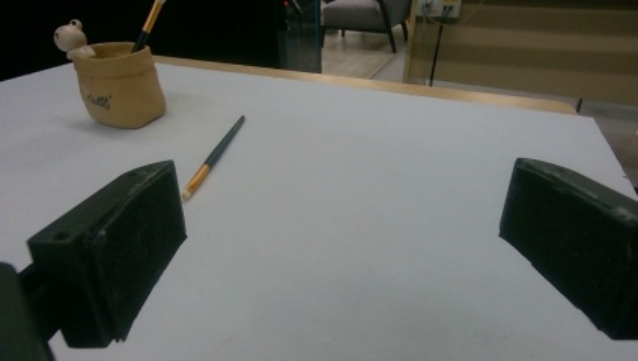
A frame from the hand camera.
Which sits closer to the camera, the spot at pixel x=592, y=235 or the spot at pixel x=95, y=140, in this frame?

The spot at pixel x=592, y=235

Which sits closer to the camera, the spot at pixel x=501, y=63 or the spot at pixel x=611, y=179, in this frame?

The spot at pixel x=611, y=179

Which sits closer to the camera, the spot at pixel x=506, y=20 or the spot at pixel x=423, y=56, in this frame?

The spot at pixel x=506, y=20

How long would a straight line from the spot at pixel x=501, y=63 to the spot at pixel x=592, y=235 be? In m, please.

1.57 m

